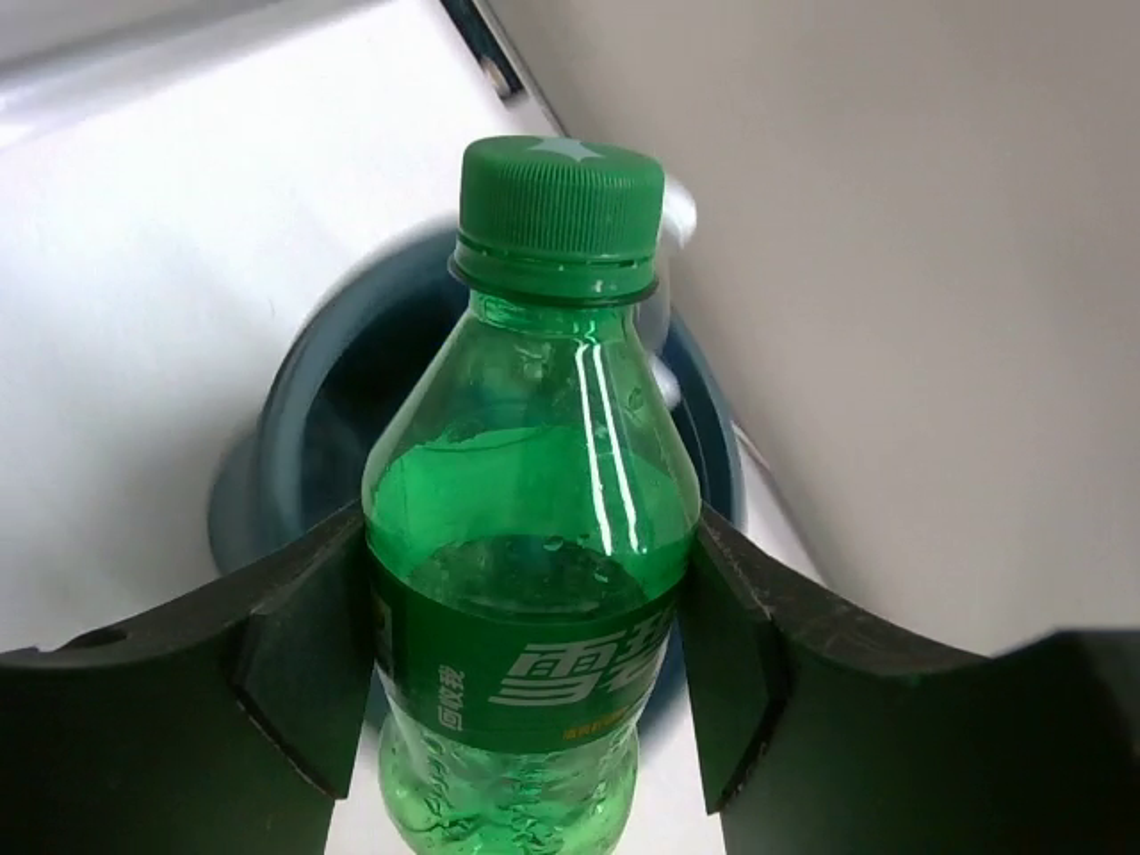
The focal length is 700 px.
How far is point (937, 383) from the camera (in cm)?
59.0
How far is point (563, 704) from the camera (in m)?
0.12
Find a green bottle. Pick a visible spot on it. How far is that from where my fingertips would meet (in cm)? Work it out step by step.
Where the fingertips would meet: pixel (531, 513), depth ≈ 14.9 cm
Green bottle: pixel (531, 499), depth ≈ 10.6 cm
Ahead = object depth - fingertip depth = 10.6 - 14.9 = -4.3 cm
Right of the fingertips ≈ 0.2 cm
Down from the fingertips ≈ -0.7 cm
Distance = √(ahead² + right² + down²) = √((-4.3)² + 0.2² + (-0.7)²) = 4.4 cm
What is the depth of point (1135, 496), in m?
0.55
